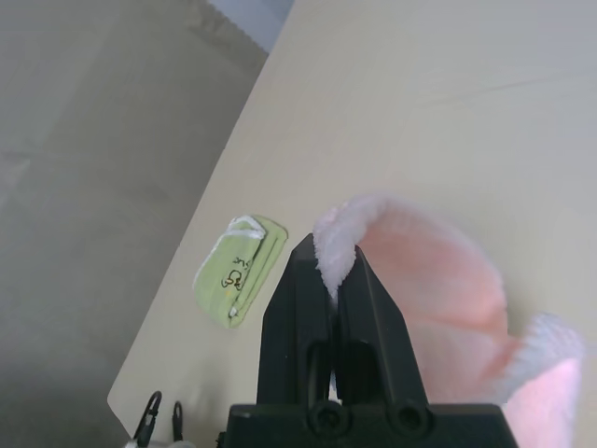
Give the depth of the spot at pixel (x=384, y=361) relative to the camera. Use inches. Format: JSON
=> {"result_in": 3.0}
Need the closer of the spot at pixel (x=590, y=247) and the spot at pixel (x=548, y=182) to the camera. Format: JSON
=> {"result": "spot at pixel (x=590, y=247)"}
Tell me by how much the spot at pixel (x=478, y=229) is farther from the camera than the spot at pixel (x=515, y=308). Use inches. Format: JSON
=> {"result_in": 1.8}
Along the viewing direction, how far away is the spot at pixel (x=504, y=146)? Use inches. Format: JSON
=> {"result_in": 13.9}
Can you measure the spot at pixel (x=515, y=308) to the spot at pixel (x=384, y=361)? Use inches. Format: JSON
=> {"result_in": 10.7}
